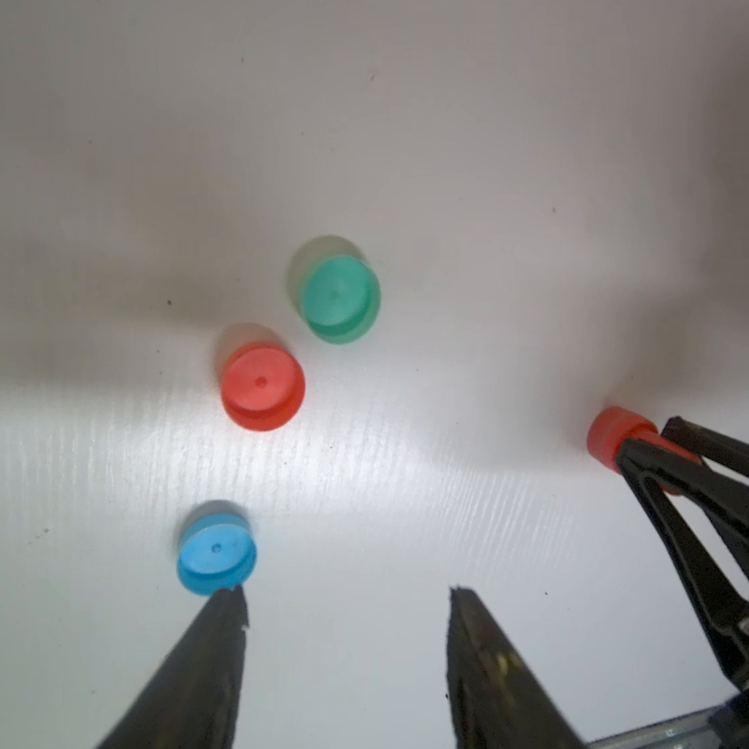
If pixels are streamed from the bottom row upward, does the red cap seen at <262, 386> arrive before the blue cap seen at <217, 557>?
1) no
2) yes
1
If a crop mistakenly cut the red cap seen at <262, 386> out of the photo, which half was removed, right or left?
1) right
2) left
2
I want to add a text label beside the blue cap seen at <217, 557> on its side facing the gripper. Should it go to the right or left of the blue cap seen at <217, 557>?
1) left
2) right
2
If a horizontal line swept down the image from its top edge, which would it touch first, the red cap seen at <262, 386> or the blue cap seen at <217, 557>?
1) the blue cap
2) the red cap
2
